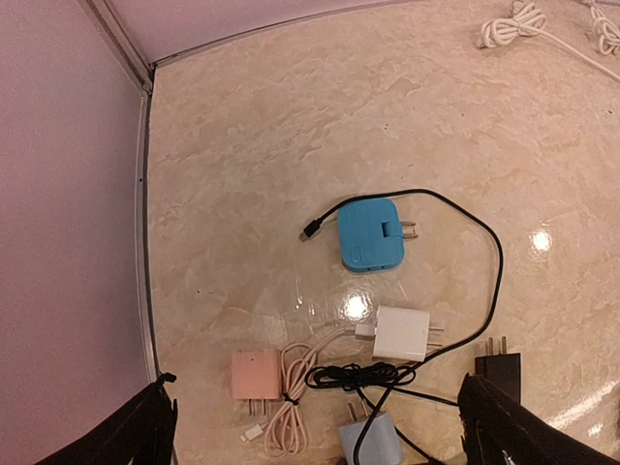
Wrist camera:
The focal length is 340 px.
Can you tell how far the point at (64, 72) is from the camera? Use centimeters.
29.4

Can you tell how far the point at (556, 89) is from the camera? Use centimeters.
35.7

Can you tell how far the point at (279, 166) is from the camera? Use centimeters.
36.1

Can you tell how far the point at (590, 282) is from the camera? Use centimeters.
26.4

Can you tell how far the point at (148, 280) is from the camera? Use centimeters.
34.2

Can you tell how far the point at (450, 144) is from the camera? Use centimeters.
34.3

